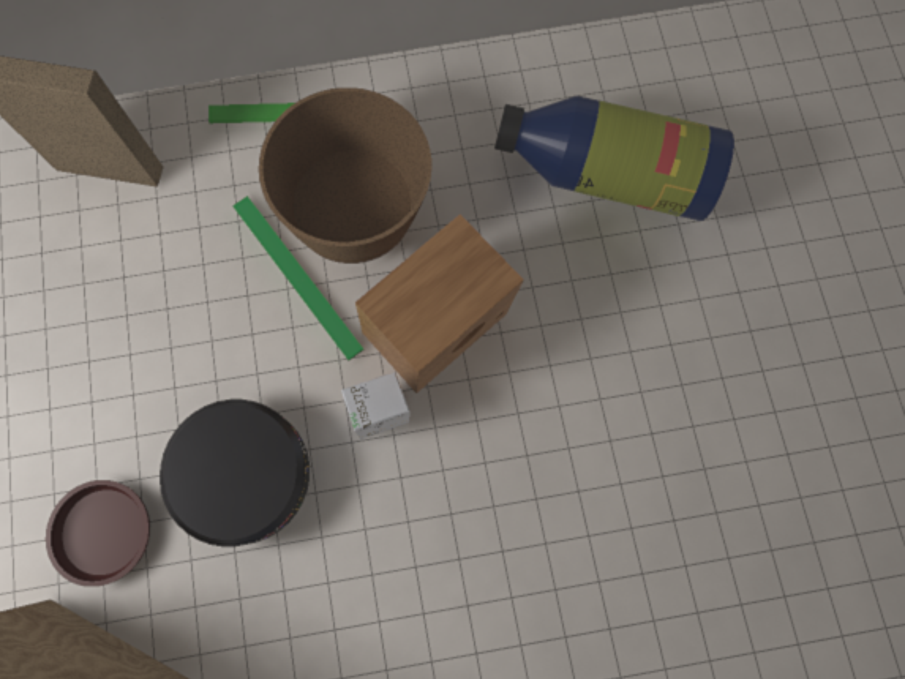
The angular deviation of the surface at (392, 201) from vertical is 90°.
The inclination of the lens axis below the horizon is 77°.
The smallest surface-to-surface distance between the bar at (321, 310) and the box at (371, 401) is 1.0 in.
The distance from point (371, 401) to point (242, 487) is 3.6 in.
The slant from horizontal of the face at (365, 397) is 0°.
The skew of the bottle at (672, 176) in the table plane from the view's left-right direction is 14°.
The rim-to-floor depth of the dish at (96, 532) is 0.4 in.
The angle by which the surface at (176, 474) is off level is 0°.
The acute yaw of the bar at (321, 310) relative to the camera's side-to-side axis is 52°.
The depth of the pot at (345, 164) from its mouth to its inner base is 2.4 in.
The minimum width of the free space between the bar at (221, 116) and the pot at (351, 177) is 1.1 in.
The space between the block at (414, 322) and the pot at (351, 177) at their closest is 0.8 in.
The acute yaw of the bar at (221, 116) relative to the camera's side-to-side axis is 2°.
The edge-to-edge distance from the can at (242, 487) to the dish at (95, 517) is 0.7 in.
